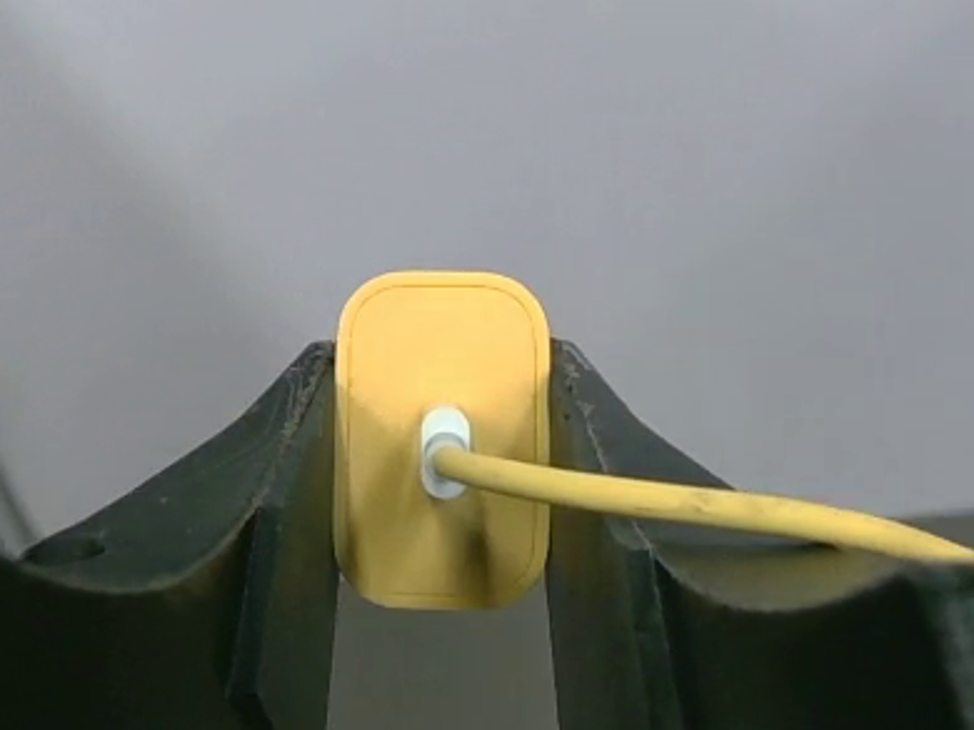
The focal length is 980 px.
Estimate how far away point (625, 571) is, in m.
0.08
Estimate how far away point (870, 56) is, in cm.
56.3
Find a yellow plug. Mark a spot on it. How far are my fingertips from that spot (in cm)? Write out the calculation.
Where the fingertips would meet: at (443, 365), depth ≈ 14.9 cm
Yellow plug: at (433, 343), depth ≈ 13.1 cm
Ahead = object depth - fingertip depth = 13.1 - 14.9 = -1.8 cm
Right of the fingertips ≈ -0.1 cm
Down from the fingertips ≈ -0.5 cm
Straight-line distance = sqrt(ahead^2 + right^2 + down^2) = sqrt((-1.8)^2 + (-0.1)^2 + (-0.5)^2) = 1.9 cm
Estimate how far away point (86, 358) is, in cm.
68.4
